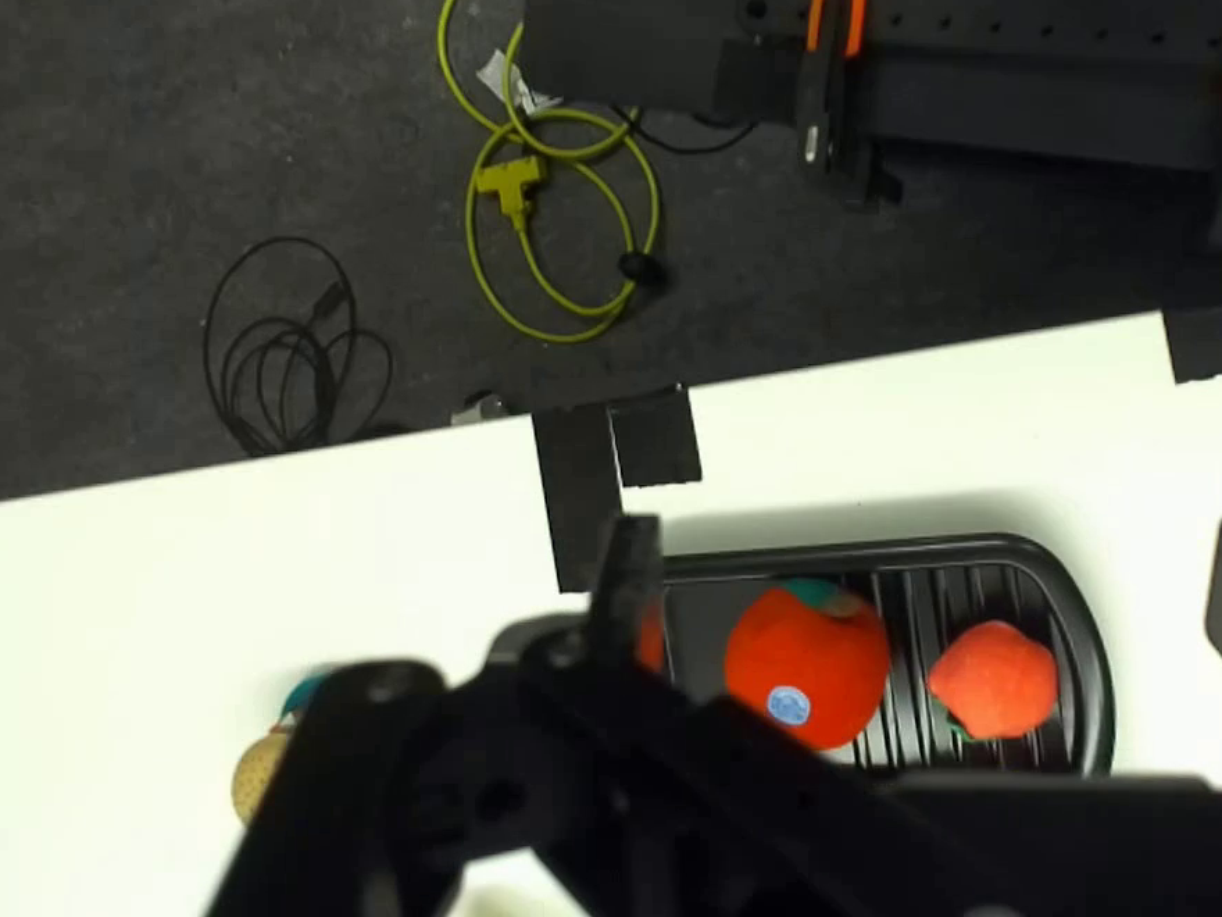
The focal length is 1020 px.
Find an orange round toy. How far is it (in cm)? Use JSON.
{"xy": [807, 655], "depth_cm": 47.3}
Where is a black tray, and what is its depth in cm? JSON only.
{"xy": [943, 585], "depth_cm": 50.5}
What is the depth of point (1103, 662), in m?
0.467
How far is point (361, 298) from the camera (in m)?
1.684
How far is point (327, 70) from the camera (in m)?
1.656
